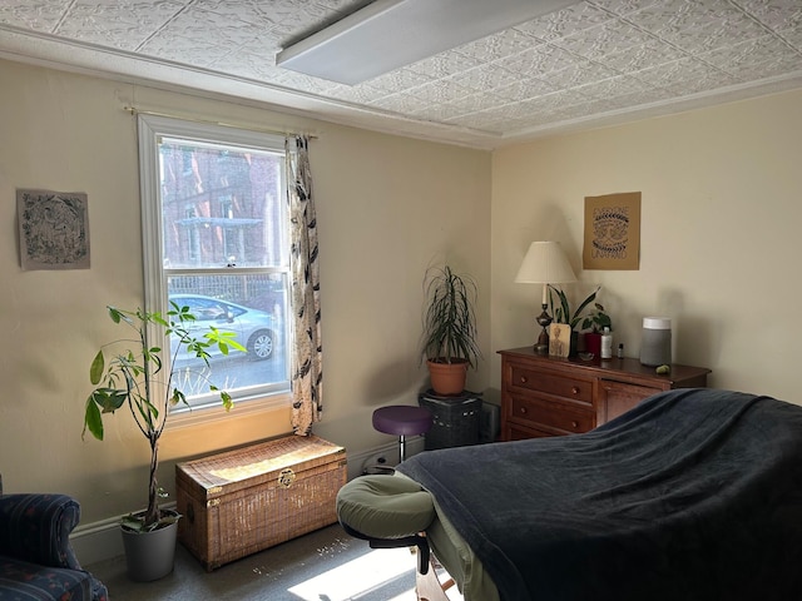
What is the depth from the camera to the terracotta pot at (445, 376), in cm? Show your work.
Edges: (427, 367), (468, 367)
True size across the line of sight ≈ 29.2 cm
Size in pixels = 468 − 427 = 41 px
Focal length ≈ 560 px
Depth = focal length × true size / size in pixels = 560 × 29.2 / 41 = 398.8 cm
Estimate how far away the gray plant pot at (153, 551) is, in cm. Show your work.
Edges: (169, 514), (169, 574)
True size across the line of sight ≈ 28.2 cm
Size in pixels = 574 − 514 = 60 px
Depth = focal length × true size / size in pixels = 560 × 28.2 / 60 = 263.2 cm
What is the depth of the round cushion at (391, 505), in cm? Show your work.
Edges: (335, 506), (435, 506)
True size across the line of sight ≈ 33.9 cm
Size in pixels = 435 − 335 = 100 px
Depth = focal length × true size / size in pixels = 560 × 33.9 / 100 = 189.8 cm
